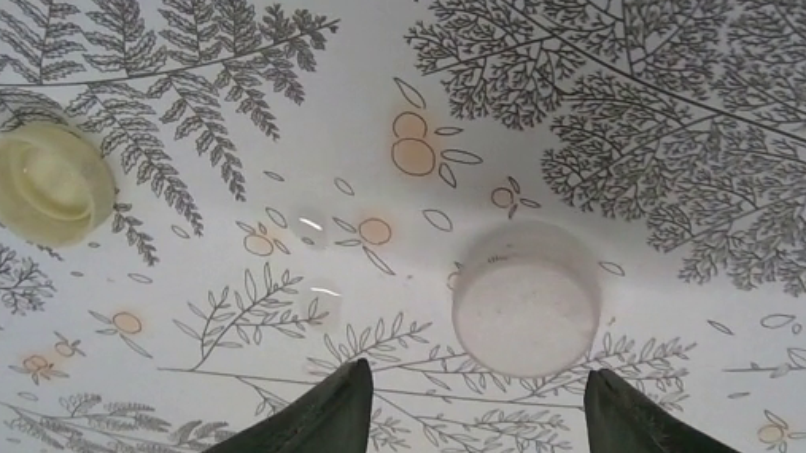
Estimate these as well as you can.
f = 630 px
In the left-right direction, the yellowish cap near (45, 181) is displaced from the claw by 11.6cm left.
The sideways correction needed to align the end effector with the white cap near (528, 302) is 1.3cm right.
The approach-axis offset between the TCP and the yellowish cap near (45, 181) is 4.8cm.
Along the gripper's pointing direction, the white cap near (528, 302) lies ahead of the fingertips by 2.3cm.
